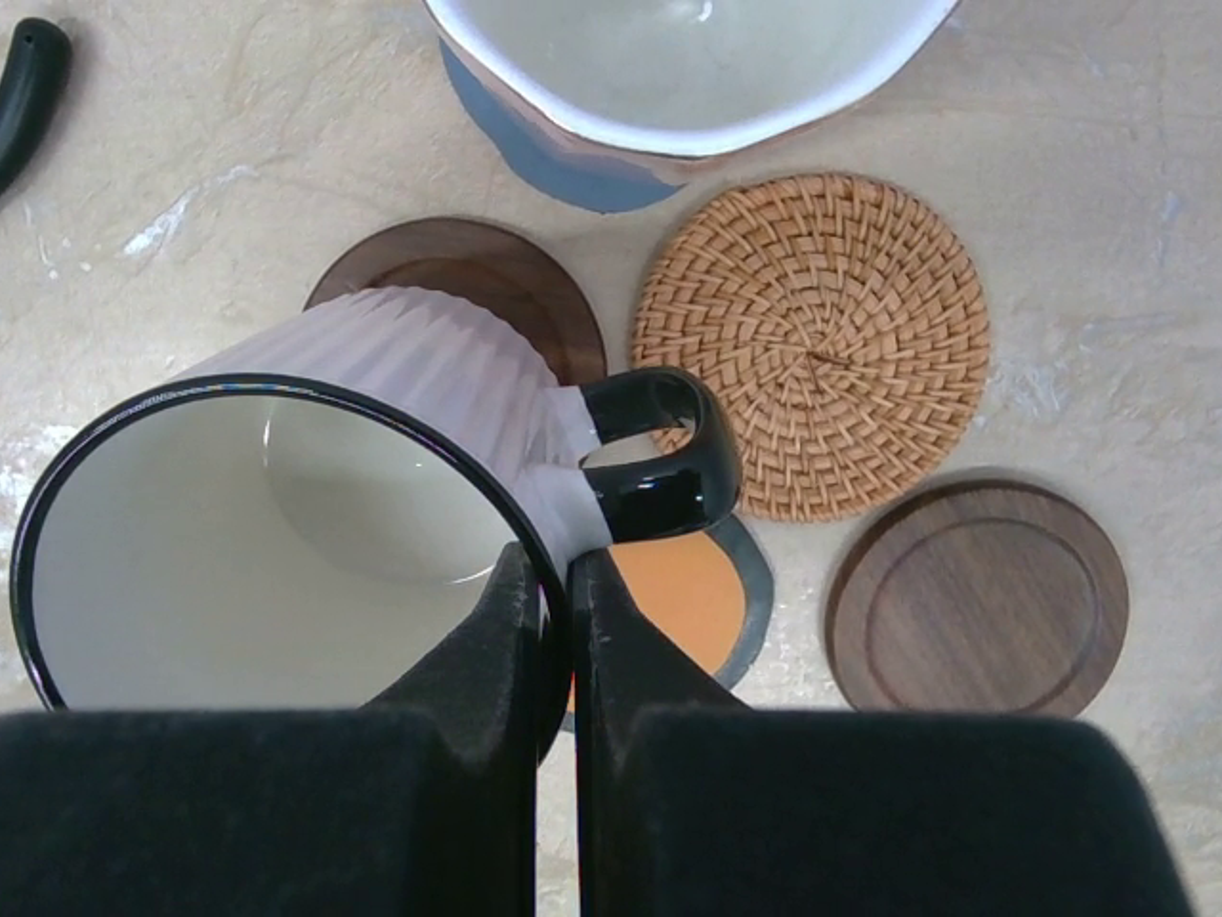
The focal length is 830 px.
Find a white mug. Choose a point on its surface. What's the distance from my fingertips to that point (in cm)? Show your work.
Where the fingertips would meet: pixel (558, 557), depth ≈ 15.0 cm
White mug: pixel (273, 516), depth ≈ 18.0 cm
Ahead = object depth - fingertip depth = 18.0 - 15.0 = 3.0 cm
Right of the fingertips ≈ -6.2 cm
Down from the fingertips ≈ -0.6 cm
Total distance = sqrt(ahead^2 + right^2 + down^2) = sqrt(3.0^2 + (-6.2)^2 + (-0.6)^2) = 6.9 cm
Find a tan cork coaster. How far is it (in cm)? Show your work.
Location: (812, 297)
Edge pixels: (717, 197), (925, 473)
Size in the image = sqrt((925 - 717)^2 + (473 - 197)^2) = 346 px
Physical size ≈ 9.9 cm
Depth = focal length * physical size / size in the image = 830 * 9.9 / 346 = 23.7 cm
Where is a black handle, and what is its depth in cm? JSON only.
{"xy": [2, 144], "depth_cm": 21.9}
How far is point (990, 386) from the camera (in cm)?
23.8
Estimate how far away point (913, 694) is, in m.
0.256
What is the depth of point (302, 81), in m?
0.222
